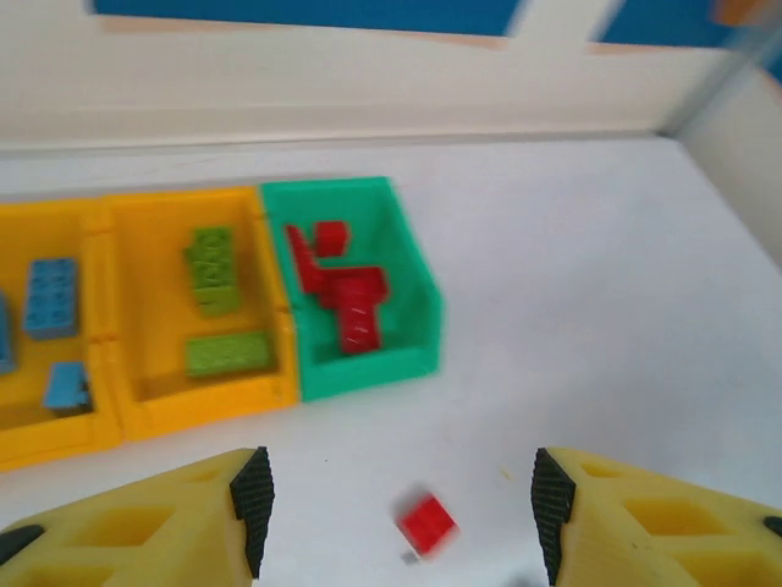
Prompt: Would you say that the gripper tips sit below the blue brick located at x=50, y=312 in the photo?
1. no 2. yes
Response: 2

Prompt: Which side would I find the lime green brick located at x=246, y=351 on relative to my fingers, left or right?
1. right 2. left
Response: 2

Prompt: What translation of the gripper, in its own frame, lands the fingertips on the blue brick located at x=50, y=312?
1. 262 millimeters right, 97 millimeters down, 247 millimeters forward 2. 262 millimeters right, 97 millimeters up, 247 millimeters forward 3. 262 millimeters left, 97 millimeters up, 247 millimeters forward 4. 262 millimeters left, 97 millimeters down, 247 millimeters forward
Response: 4

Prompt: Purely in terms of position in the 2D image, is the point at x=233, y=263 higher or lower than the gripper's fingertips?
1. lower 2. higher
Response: 2

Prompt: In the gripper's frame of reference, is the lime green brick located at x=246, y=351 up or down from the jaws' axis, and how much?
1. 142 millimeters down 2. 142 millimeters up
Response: 1

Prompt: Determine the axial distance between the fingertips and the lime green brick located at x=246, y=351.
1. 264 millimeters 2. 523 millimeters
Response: 1

